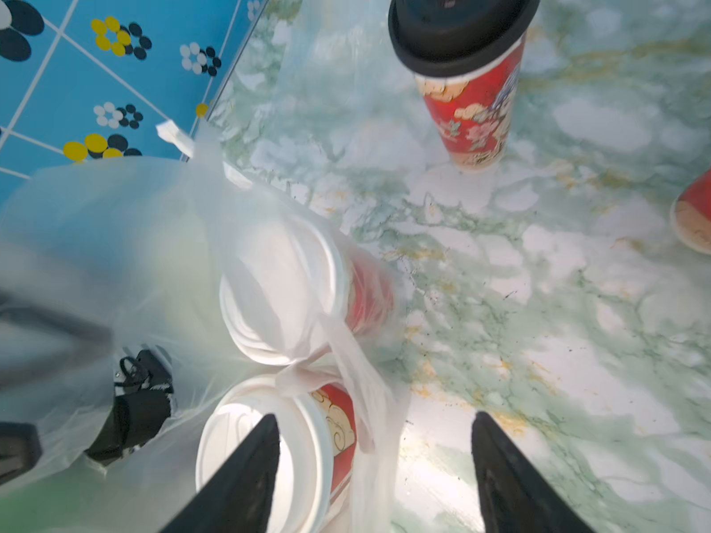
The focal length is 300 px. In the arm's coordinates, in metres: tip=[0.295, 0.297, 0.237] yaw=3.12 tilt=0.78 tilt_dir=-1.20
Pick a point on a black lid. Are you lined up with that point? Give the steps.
Black lid: pixel (449, 36)
Where the gripper would land, going straight down: (446, 369)
Offset right in the picture: about 0.030 m
Offset up in the picture: about 0.182 m
Picture right, in the arm's axes = (cos(yaw), sin(yaw)) = (cos(3.12), sin(3.12)) = (-1.000, 0.022)
Picture up, in the arm's axes = (-sin(yaw), cos(yaw)) = (-0.022, -1.000)
Move = offset right * picture right + offset up * picture up = 0.030 * (-1.000, 0.022) + 0.182 * (-0.022, -1.000) = (-0.034, -0.181) m
Target = tip + move = (0.295, 0.297) + (-0.034, -0.181) = (0.261, 0.116) m
Distance to move = sqrt((-0.034)^2 + (-0.181)^2) = 0.184 m
Lined up (within 0.02 m)? 0.184 >= 0.02, so no
